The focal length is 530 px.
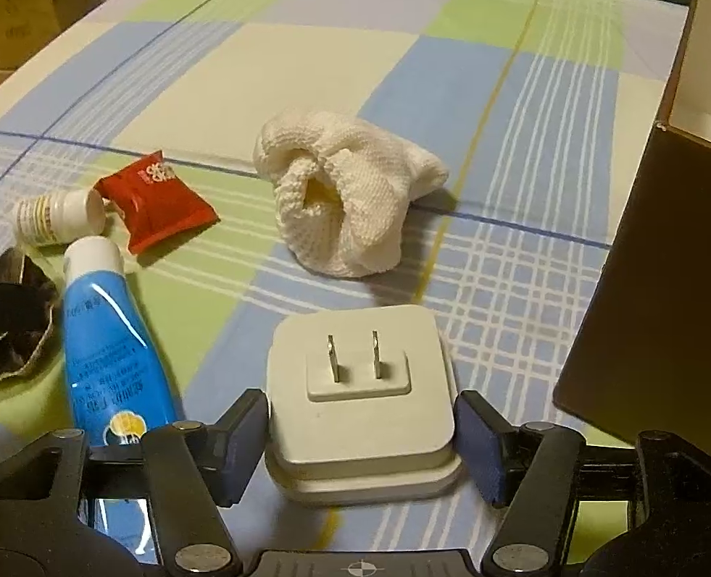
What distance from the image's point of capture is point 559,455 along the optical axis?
0.08 metres

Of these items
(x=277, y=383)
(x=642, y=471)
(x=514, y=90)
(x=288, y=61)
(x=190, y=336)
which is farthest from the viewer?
(x=288, y=61)

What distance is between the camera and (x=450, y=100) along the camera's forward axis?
309mm

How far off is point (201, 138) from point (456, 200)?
15.6 cm

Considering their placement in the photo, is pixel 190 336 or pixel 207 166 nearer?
pixel 190 336

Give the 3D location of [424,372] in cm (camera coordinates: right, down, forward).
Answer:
(1.9, 2.3, 14.8)

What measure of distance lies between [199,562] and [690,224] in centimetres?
11.2

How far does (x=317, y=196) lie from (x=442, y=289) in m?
0.06

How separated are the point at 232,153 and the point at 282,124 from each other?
96 millimetres

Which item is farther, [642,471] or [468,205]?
[468,205]

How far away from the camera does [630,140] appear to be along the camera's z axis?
0.28 m

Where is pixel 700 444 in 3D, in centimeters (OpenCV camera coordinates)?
(11.2, 5.2, 14.6)

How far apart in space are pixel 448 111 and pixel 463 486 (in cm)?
21.6

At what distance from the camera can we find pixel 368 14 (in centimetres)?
39.4

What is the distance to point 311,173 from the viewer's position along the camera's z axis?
0.20 m

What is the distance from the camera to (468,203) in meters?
0.25

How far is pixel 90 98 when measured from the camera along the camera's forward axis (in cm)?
35.6

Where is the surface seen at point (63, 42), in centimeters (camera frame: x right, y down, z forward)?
(-28.8, -23.9, 43.7)

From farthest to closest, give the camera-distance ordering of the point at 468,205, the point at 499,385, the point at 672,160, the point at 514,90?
the point at 514,90 > the point at 468,205 > the point at 499,385 > the point at 672,160

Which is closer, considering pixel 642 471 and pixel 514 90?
pixel 642 471

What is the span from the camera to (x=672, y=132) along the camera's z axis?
0.300 ft

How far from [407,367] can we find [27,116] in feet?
1.23

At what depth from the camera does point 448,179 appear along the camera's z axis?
26.6 cm
